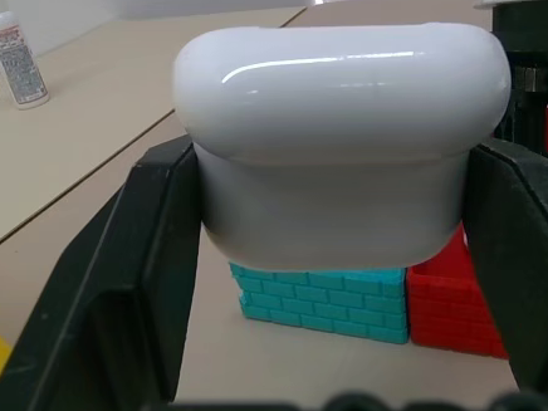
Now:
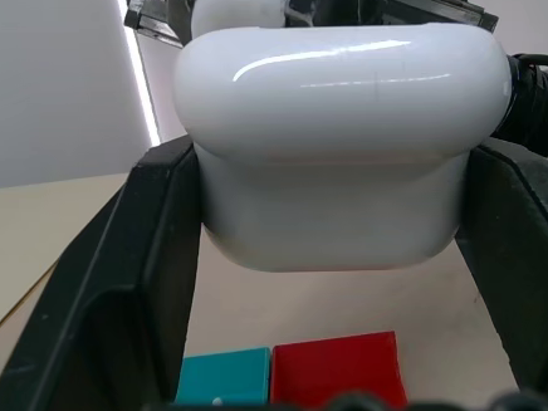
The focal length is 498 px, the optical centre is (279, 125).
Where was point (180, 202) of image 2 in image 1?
on the gripper
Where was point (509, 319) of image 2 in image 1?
on the gripper
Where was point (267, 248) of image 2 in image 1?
moved
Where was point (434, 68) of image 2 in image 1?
moved
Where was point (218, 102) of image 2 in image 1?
moved
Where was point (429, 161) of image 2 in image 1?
on the gripper
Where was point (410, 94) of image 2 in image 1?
moved
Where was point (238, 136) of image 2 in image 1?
moved
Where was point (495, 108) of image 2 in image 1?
on the gripper
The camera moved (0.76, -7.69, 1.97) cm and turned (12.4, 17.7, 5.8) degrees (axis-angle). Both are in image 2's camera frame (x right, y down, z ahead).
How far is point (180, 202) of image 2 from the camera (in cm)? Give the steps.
Match in image 1: it moves with the camera, so can't triangulate
Depth by eye ≈ 7.9 cm
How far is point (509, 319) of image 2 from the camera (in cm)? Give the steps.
Match in image 1: it moves with the camera, so can't triangulate
Depth by eye ≈ 7.3 cm
